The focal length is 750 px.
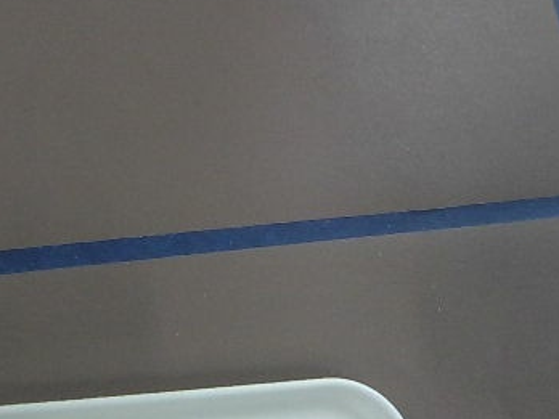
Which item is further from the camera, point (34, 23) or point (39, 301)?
point (34, 23)

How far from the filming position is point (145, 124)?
12.84 inches

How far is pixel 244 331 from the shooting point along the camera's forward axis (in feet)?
1.01

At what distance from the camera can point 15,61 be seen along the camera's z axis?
32.6 cm

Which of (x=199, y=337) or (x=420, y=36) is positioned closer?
(x=199, y=337)

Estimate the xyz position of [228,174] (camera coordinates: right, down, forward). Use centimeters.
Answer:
(-2.2, -1.5, 32.5)

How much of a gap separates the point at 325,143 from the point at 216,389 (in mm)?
116

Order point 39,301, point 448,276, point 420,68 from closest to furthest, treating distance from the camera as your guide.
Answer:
point 39,301 → point 448,276 → point 420,68

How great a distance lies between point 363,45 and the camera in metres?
0.35

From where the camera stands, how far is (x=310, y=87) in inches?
13.38

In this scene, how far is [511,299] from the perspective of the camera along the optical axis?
325 millimetres

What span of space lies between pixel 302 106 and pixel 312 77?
0.60 inches

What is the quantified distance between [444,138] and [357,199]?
0.05 metres

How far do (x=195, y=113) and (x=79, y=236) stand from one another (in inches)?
2.85

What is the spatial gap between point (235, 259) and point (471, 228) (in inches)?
4.17

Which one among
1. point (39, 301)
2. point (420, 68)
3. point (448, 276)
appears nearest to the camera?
point (39, 301)

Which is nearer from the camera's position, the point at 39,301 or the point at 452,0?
the point at 39,301

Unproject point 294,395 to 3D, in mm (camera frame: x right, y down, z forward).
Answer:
(6, 73, 299)

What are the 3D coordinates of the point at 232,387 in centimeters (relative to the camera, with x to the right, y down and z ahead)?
(-1.8, 6.9, 29.5)

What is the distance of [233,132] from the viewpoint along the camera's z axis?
1.083 ft

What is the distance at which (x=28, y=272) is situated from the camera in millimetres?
305

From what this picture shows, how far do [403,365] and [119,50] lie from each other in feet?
0.60

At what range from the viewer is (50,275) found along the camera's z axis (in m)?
0.31
